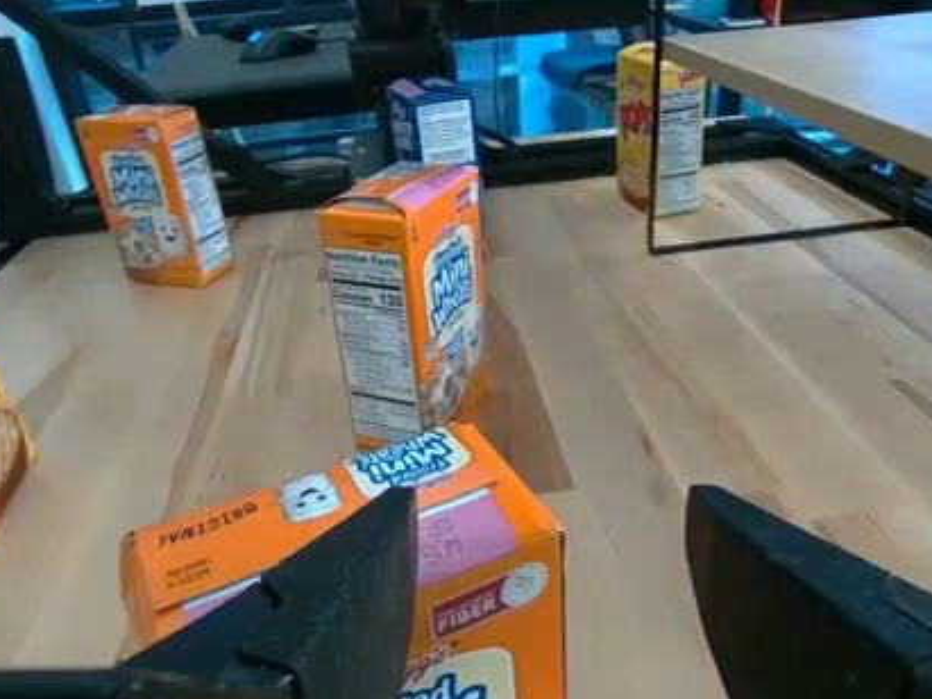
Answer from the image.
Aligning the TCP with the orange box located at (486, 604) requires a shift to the left.
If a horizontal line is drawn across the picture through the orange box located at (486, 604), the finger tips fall above it.
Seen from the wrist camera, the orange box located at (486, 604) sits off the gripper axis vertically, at 1.0 inches down.
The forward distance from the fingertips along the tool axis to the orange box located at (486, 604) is 0.5 inches.
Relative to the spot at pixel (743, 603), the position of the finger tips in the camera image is higher.
